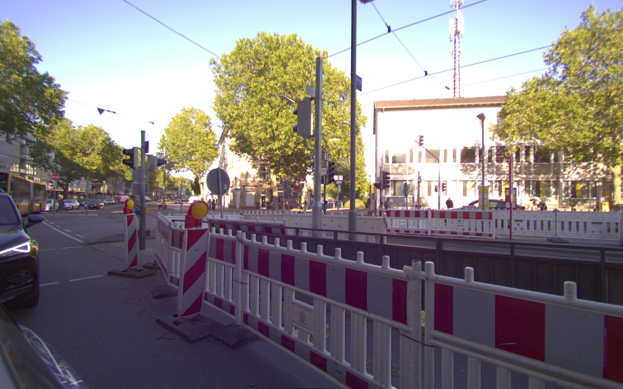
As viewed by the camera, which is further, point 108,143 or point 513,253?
point 108,143

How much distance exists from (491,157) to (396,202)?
12.6 m

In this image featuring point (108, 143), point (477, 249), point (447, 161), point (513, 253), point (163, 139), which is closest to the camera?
point (513, 253)

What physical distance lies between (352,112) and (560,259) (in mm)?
7517

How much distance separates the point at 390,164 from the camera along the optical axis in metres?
38.0

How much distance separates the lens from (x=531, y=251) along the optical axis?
9577mm

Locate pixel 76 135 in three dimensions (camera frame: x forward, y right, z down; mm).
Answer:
(64072, -45557, -11190)

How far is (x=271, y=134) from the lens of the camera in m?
35.0

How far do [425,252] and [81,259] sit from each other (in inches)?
355

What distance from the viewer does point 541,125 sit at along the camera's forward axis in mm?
26639

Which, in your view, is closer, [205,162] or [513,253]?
[513,253]

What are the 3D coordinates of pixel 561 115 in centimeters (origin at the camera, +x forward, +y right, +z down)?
(2703, 2127, -629)

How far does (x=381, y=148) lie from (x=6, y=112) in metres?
39.6

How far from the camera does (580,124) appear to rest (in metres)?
25.1

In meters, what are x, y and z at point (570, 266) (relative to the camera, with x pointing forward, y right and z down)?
(7.53, 6.14, 1.65)

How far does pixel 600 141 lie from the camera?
95.1 feet

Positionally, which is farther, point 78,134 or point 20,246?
point 78,134

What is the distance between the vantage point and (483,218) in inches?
429

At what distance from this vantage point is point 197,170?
59677 millimetres

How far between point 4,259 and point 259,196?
1962 inches

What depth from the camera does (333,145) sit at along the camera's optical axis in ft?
144

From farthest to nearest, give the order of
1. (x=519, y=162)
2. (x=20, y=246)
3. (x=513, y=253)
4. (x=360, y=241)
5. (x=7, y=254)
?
(x=519, y=162) → (x=513, y=253) → (x=360, y=241) → (x=20, y=246) → (x=7, y=254)

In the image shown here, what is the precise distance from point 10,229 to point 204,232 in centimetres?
283
